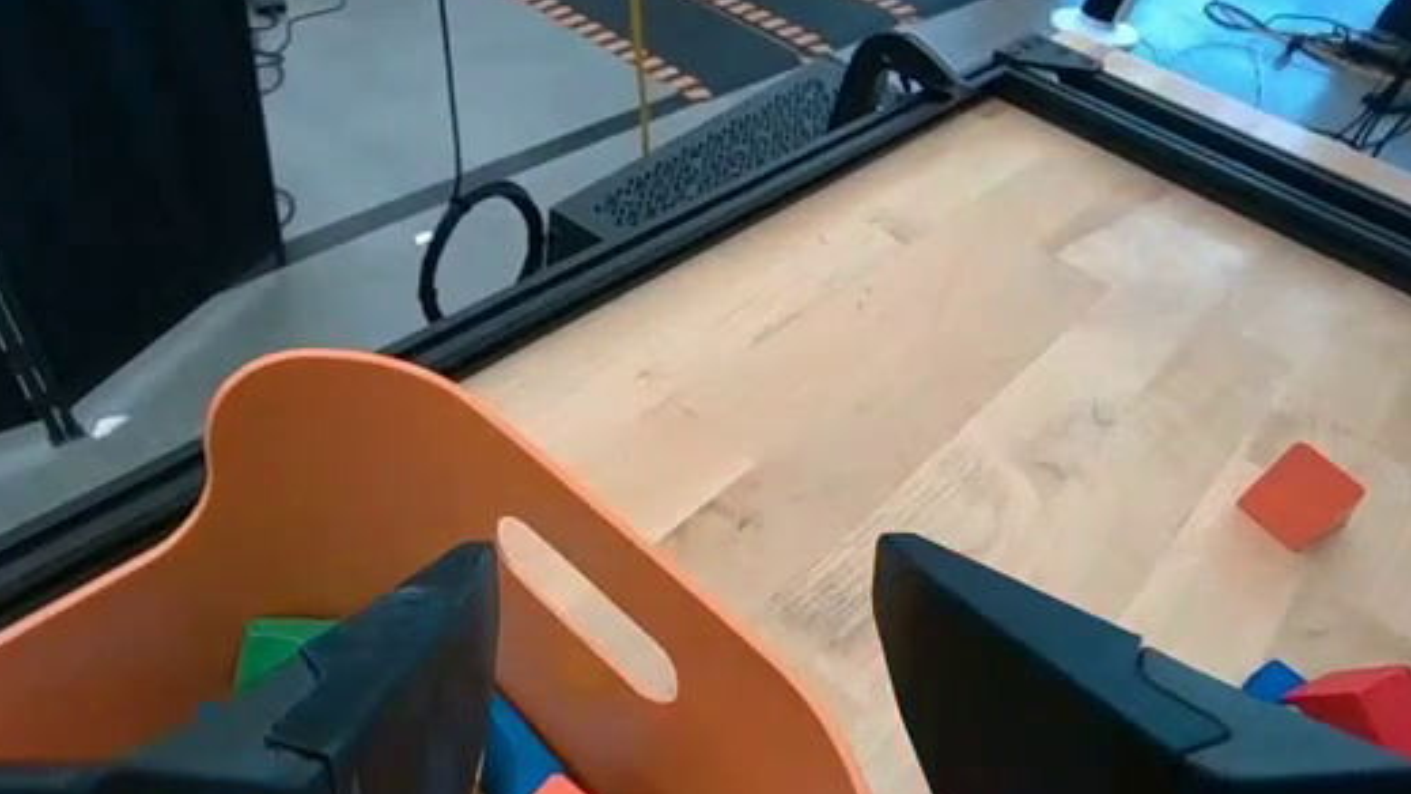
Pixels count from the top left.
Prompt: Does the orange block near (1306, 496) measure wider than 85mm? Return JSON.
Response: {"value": false}

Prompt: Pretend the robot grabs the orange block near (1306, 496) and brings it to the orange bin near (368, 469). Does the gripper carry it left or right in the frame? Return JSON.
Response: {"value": "left"}

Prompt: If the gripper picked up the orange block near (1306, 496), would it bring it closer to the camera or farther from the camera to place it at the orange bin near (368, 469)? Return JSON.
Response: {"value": "closer"}

